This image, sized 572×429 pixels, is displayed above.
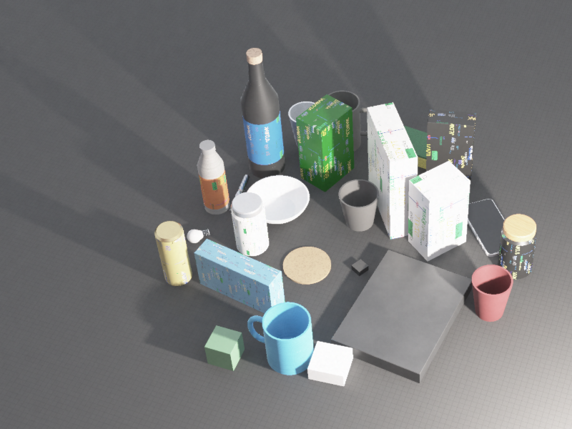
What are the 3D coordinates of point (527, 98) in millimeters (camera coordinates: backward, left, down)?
(-2371, -532, -256)

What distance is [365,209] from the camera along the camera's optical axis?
6.810ft

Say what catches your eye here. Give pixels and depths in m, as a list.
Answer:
- box (438, 210): 1.979 m
- mug (286, 327): 1.939 m

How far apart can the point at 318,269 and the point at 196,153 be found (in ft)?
1.43

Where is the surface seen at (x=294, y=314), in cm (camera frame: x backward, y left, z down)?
(-190.9, -1.5, 17.7)

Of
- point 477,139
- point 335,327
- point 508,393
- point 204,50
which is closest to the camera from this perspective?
point 508,393

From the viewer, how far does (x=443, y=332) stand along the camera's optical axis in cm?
191.6

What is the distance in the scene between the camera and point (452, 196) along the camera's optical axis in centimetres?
197.3

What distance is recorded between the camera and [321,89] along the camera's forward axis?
244.3 centimetres

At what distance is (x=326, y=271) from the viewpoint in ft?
6.76

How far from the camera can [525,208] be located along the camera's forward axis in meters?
2.14

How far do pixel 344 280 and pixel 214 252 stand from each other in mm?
255

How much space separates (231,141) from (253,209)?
35.9 cm

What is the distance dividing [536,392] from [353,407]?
314 millimetres

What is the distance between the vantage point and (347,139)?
7.159ft

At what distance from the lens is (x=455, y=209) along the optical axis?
2.00 metres

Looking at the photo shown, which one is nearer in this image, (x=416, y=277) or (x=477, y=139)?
(x=416, y=277)

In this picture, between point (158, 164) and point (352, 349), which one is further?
point (158, 164)
